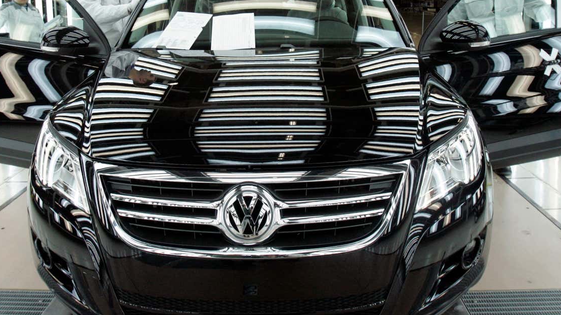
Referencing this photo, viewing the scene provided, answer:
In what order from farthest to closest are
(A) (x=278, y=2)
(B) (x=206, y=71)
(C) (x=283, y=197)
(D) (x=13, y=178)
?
(D) (x=13, y=178)
(A) (x=278, y=2)
(B) (x=206, y=71)
(C) (x=283, y=197)

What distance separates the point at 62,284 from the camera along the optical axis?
1.78 metres

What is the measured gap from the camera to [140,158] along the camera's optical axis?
5.39ft

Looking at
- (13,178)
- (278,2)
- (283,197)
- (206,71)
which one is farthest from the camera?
(13,178)

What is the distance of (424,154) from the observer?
1.68 meters

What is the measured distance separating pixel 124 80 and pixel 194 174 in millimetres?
653

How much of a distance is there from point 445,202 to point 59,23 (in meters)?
2.49

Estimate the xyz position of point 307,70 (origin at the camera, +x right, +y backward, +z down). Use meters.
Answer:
(0.09, -2.13, -0.29)

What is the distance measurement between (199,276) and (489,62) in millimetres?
1825

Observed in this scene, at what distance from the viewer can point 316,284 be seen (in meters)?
1.58

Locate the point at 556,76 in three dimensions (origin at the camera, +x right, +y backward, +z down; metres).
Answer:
(1.24, -2.88, -0.37)

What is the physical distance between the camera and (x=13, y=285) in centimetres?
262

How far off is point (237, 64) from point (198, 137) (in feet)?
1.90

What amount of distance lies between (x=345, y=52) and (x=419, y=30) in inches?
405

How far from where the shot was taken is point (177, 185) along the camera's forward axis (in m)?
1.59

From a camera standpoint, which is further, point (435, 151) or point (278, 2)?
point (278, 2)

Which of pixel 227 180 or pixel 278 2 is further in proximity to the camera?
pixel 278 2

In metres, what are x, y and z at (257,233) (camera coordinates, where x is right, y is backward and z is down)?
(-0.06, -1.55, 0.18)

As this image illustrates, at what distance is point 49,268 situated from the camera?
6.00 ft

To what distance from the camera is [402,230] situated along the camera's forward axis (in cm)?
160

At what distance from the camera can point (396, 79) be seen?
2.04 metres

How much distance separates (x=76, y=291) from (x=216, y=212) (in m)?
0.49

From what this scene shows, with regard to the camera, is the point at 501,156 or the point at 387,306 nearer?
the point at 387,306
